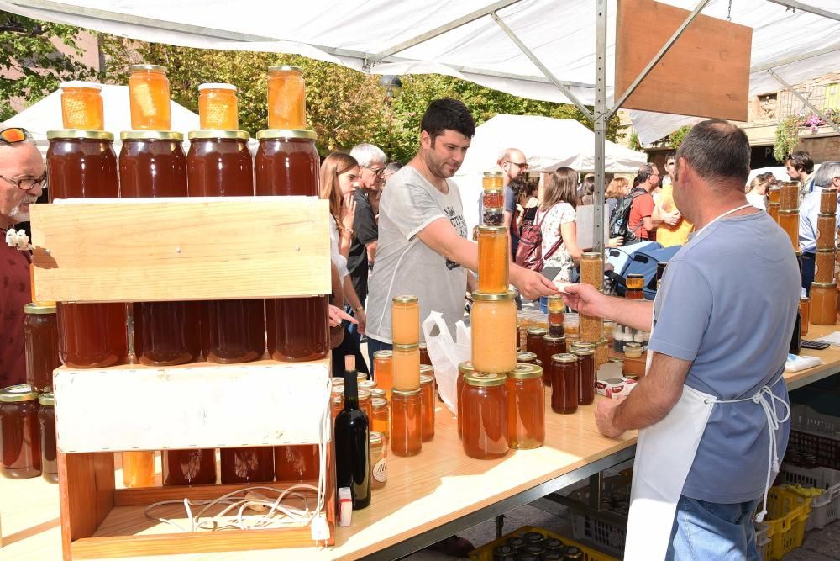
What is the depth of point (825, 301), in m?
3.822
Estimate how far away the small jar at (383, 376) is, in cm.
226.8
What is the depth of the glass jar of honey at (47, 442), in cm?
187.8
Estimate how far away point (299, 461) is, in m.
1.862
